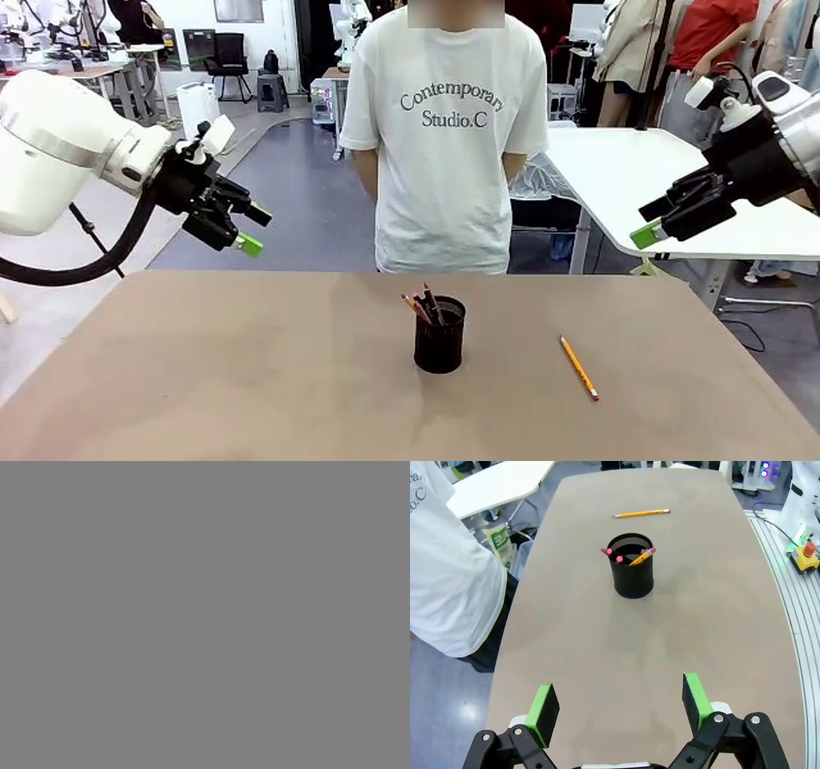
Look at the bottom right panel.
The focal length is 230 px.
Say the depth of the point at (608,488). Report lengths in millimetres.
677 millimetres
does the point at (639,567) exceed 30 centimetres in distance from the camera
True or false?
true
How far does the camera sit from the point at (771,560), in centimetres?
62.5 centimetres
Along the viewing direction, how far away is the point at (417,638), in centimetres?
174.1 centimetres
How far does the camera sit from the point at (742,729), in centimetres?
9.0 centimetres
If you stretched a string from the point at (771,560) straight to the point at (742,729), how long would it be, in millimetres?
740 millimetres
